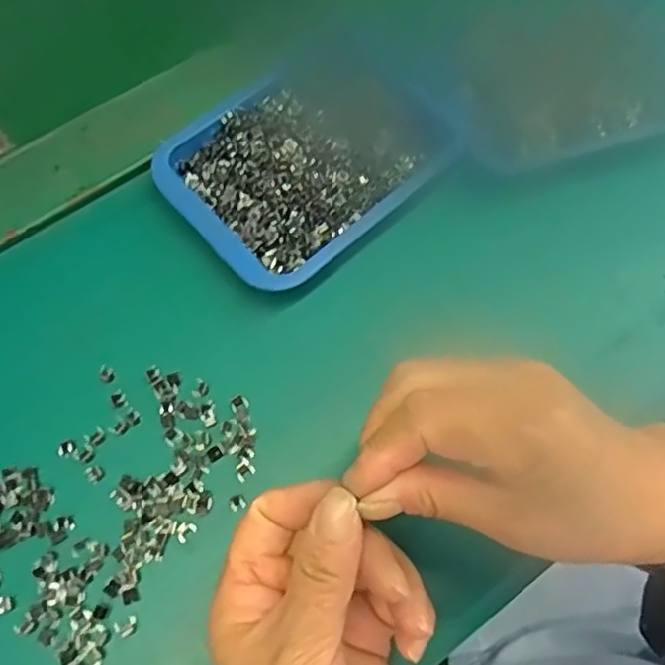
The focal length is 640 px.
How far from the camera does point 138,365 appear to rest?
32.9cm

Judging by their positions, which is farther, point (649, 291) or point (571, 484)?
point (649, 291)

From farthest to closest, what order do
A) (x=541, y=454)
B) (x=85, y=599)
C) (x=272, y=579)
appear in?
1. (x=85, y=599)
2. (x=272, y=579)
3. (x=541, y=454)

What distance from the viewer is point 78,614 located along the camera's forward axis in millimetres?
285

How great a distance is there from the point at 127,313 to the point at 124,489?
0.09 meters

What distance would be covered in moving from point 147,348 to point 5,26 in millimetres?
254

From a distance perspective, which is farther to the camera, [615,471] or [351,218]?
[351,218]

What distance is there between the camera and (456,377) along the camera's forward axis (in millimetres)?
215

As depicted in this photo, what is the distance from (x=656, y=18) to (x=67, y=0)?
0.90 metres

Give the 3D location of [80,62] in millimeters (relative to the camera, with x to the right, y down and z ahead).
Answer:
(-170, -182, 428)

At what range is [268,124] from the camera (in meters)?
0.36

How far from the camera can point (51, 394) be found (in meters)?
0.32

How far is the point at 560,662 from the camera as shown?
385 mm

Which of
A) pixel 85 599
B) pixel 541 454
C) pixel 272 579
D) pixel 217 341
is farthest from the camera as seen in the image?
pixel 217 341

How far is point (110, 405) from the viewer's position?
32.2 cm

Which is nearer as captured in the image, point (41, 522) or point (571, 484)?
point (571, 484)

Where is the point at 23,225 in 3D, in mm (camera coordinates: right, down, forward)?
(-174, -61, 358)

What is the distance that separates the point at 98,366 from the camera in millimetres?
329

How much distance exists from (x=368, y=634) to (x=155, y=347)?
0.572 ft

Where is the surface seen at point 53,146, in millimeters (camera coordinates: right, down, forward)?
(-163, -108, 371)

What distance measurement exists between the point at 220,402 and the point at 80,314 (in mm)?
92

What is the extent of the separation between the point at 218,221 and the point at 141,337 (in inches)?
2.92

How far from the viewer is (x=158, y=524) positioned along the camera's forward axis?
29.9 centimetres
